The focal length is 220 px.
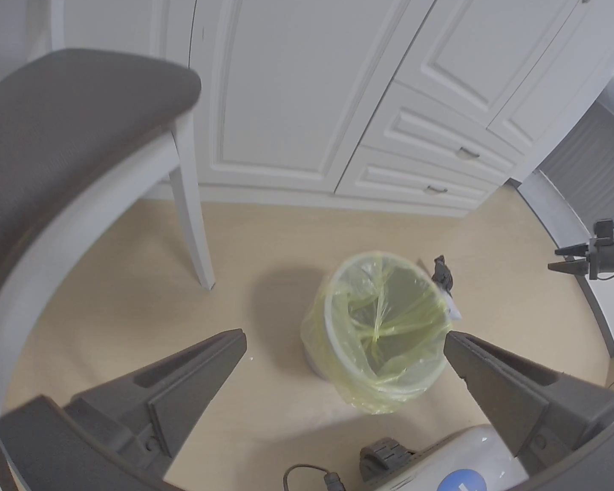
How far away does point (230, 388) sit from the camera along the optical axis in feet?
1.32

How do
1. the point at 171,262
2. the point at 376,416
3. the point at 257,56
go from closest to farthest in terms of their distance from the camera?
1. the point at 257,56
2. the point at 376,416
3. the point at 171,262

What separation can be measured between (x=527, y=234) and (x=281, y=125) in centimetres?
189.5

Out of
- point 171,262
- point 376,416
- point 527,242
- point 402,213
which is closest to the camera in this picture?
point 376,416

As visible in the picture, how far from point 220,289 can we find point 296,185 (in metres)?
0.34

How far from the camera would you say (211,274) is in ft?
1.54

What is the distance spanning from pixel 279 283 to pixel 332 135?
386mm

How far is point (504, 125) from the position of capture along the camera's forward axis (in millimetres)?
473

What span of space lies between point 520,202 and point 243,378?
2.58 meters

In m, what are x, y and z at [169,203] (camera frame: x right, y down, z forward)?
(-0.402, -0.113, 0.594)

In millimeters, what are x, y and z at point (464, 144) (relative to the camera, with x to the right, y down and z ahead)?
(484, -317, 535)

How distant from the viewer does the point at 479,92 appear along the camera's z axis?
0.39 meters

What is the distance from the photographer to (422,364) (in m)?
0.27

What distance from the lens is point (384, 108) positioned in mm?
430

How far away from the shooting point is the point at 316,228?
26.94 inches

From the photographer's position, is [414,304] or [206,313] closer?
[414,304]

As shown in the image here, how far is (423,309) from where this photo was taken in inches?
14.18

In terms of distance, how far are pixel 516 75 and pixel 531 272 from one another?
1.17 metres

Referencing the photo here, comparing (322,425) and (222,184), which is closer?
(322,425)

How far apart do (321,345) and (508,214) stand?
1.77 metres

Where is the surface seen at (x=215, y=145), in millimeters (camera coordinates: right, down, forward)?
(-218, -225, 470)

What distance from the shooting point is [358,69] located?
0.35 metres

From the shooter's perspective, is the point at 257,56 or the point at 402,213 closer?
the point at 257,56
